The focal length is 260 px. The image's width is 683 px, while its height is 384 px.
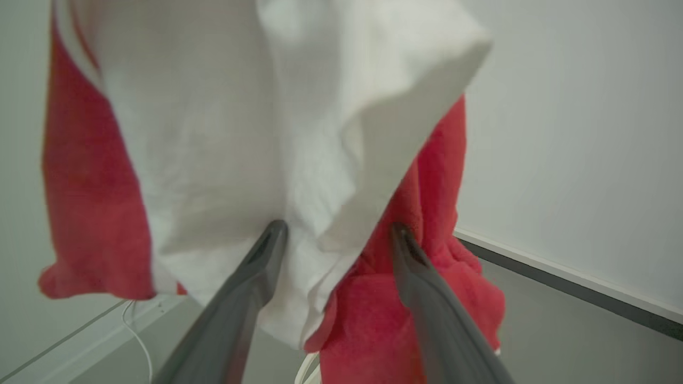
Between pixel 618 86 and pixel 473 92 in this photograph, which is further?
pixel 473 92

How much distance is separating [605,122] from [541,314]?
39.0 centimetres

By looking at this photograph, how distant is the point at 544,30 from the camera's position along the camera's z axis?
0.410m

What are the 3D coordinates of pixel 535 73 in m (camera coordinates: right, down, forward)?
(0.345, -0.249, 0.449)

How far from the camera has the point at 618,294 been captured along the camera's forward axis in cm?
52.5

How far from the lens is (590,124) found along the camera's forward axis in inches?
16.98

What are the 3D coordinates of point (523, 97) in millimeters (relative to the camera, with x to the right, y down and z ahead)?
(344, -220, 483)

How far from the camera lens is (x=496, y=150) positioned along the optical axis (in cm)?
57.0

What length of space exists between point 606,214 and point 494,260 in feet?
0.844

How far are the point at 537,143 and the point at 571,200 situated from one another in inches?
5.48

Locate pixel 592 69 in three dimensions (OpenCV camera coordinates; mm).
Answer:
(400, -230, 393)

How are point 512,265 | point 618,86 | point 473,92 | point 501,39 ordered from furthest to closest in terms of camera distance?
point 512,265 → point 473,92 → point 501,39 → point 618,86

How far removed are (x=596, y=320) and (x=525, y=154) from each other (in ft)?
1.213

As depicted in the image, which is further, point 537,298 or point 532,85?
point 537,298

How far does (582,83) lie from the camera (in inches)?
16.17

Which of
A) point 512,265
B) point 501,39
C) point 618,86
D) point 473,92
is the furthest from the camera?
point 512,265

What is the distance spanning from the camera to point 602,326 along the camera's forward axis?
495 mm

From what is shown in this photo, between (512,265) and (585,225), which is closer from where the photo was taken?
(585,225)

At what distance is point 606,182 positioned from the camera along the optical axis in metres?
0.457

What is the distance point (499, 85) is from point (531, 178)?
20.6 cm

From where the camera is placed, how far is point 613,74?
37.8 centimetres

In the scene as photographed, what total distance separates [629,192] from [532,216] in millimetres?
174

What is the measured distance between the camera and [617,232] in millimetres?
483
